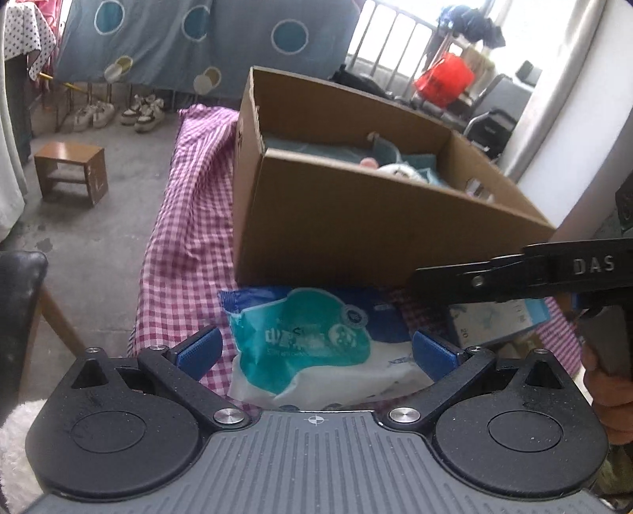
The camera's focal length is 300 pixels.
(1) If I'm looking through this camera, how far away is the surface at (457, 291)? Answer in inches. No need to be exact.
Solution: 7 inches
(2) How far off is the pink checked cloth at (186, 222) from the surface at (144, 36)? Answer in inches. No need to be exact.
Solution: 61 inches
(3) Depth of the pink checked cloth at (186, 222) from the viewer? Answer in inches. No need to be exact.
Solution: 9 inches
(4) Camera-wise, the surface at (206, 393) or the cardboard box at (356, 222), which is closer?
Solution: The surface at (206, 393)
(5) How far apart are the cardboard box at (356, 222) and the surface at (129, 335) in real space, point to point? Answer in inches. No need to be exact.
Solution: 24 inches
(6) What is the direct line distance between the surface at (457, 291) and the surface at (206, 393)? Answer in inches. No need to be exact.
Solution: 7 inches
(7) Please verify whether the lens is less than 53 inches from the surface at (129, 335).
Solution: Yes
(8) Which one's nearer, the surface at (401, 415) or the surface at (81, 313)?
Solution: The surface at (401, 415)
